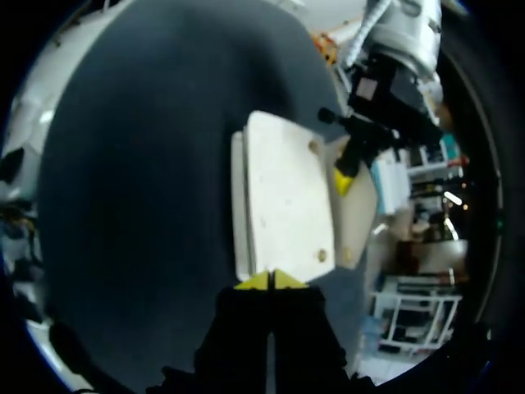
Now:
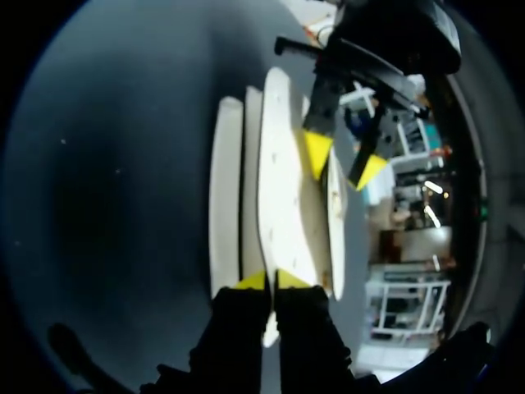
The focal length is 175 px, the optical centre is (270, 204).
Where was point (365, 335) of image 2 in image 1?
[372, 345]
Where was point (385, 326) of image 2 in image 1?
[393, 338]
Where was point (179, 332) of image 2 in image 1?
[186, 279]
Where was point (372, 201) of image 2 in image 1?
[387, 210]
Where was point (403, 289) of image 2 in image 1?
[415, 301]
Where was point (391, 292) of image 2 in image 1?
[403, 304]
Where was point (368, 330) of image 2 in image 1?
[376, 341]
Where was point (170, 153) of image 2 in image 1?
[194, 163]
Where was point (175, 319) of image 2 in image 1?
[186, 269]
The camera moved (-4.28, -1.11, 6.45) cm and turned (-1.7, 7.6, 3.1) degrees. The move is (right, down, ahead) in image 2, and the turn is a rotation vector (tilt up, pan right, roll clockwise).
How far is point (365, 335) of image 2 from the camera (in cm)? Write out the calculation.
Match in image 1: (372, 345)
Lens distortion: too large to triangulate
Estimated depth ≈ 229.2 cm
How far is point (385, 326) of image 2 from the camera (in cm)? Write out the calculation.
Match in image 1: (393, 338)
Lens distortion: too large to triangulate
Estimated depth ≈ 253.6 cm
